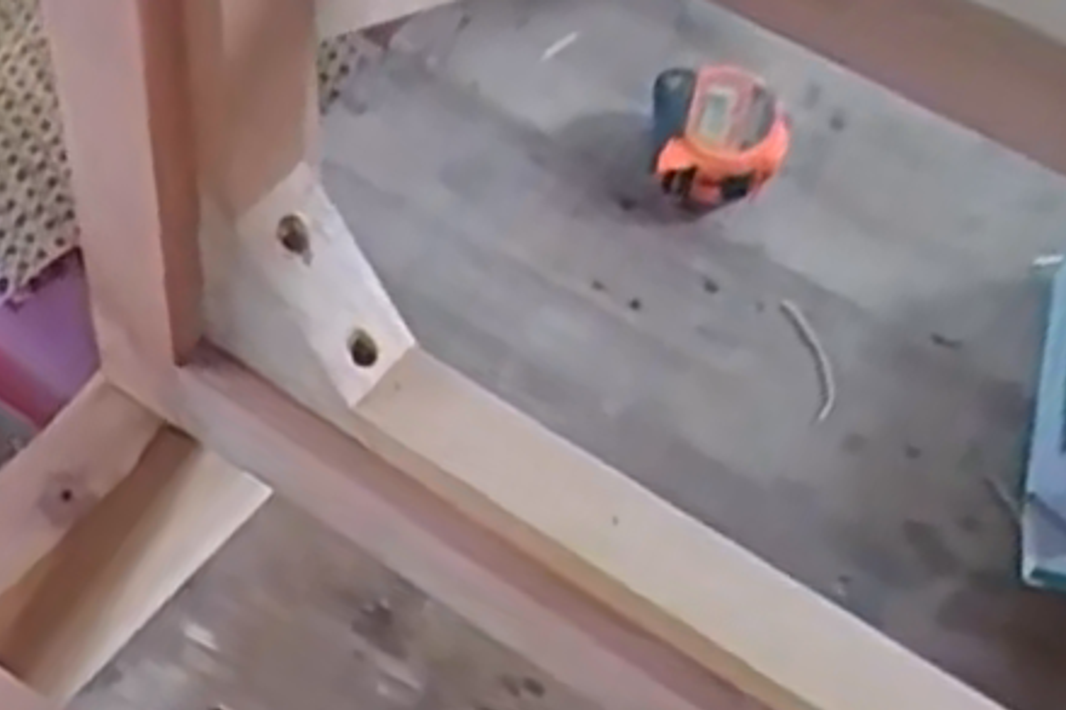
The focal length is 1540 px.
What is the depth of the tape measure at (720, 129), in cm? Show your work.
Edge pixels: (715, 64), (715, 209)
True span ~ 6.3 cm
Span in pixels = 209 - 64 = 145 px
Depth = focal length * true span / span in pixels = 1540 * 6.3 / 145 = 66.9 cm
